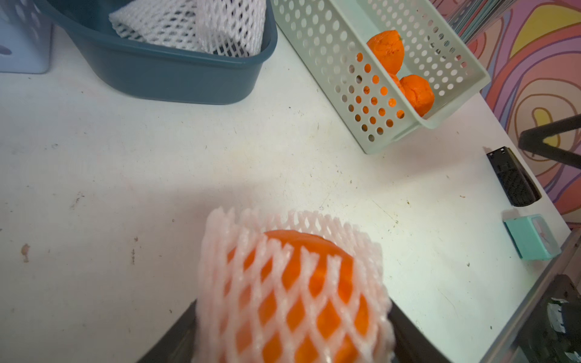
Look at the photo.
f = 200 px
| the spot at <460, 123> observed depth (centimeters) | 40.4 |
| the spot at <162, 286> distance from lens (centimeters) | 14.3 |
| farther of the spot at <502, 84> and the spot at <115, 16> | spot at <502, 84> |
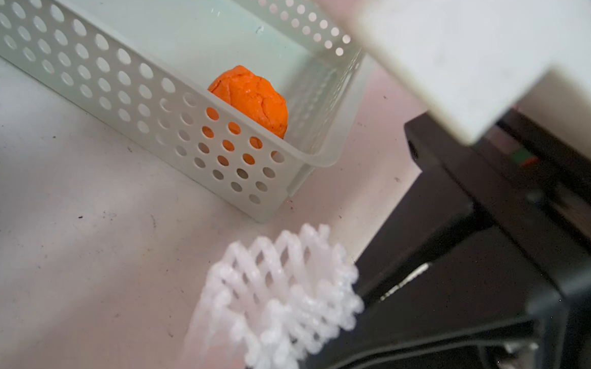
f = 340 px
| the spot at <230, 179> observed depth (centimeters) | 22.5 |
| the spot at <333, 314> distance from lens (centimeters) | 10.0 |
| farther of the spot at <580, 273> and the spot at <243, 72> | spot at <243, 72> |
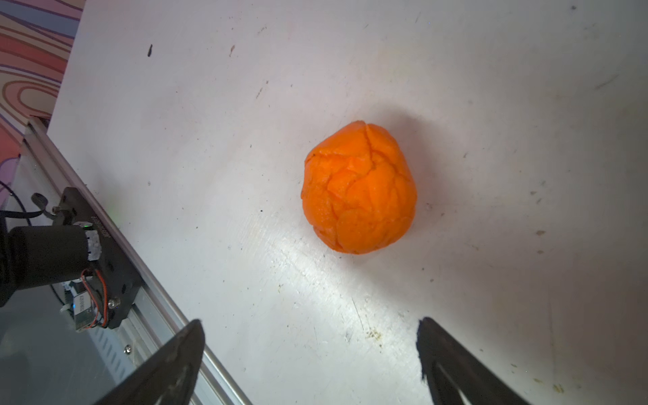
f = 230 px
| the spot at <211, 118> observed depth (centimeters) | 22.6 |
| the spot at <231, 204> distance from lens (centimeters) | 21.2 |
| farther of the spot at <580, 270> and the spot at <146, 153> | spot at <146, 153> |
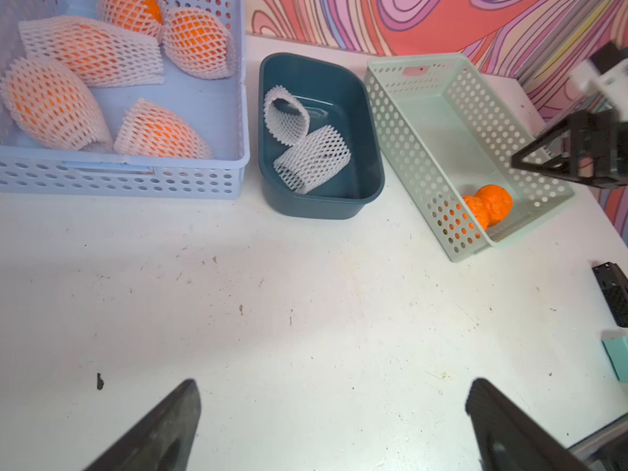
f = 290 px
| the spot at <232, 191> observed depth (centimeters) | 35.9 |
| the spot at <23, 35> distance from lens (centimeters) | 33.8 |
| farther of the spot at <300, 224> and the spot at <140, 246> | spot at <300, 224> |
